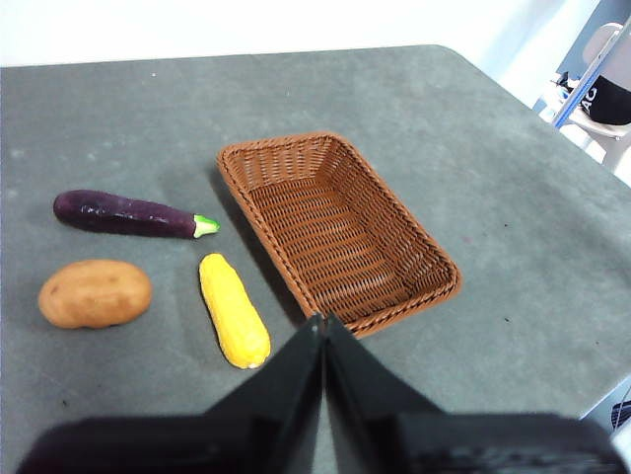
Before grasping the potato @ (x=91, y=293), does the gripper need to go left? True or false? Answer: true
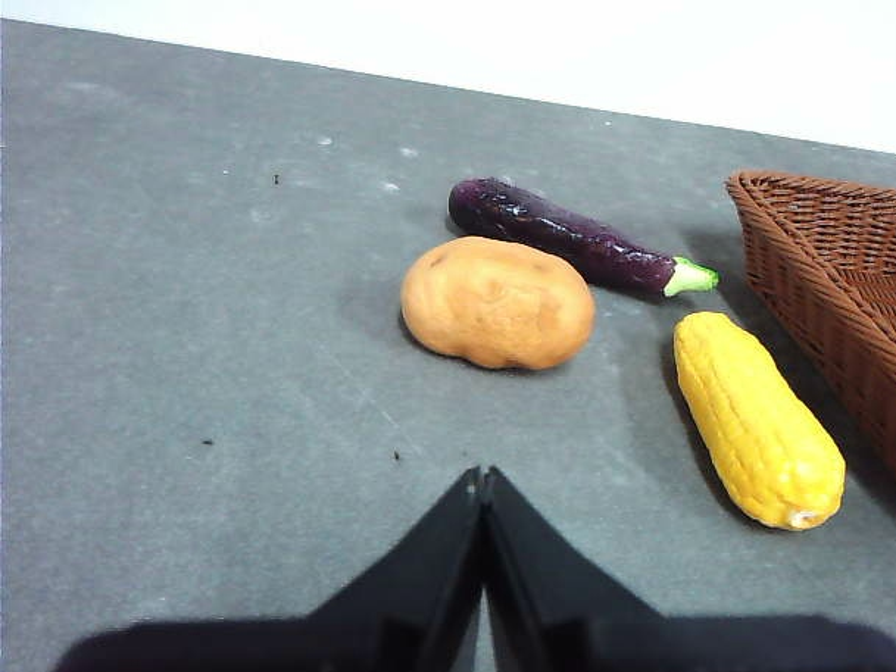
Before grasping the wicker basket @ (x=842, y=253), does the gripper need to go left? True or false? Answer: false
